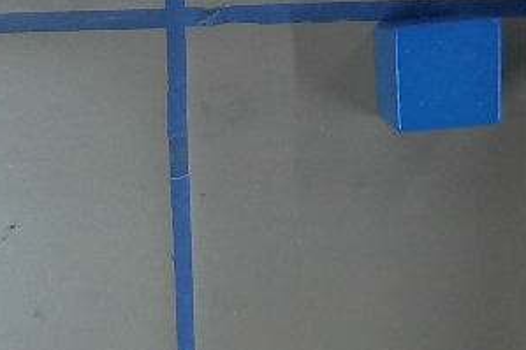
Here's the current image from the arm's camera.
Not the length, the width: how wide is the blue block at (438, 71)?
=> 5.8 centimetres, roughly.
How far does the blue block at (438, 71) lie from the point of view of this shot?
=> 37.7 centimetres.
